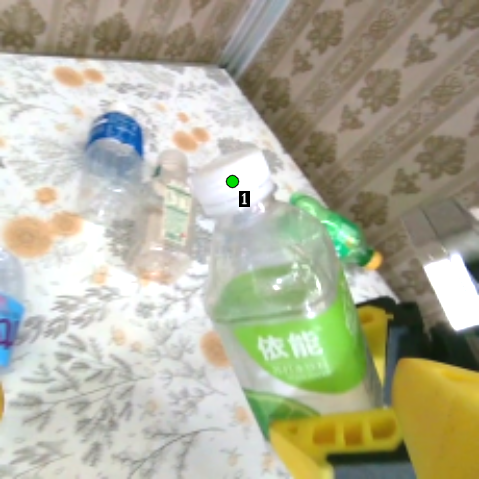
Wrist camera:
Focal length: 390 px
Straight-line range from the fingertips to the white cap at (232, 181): 8 centimeters.
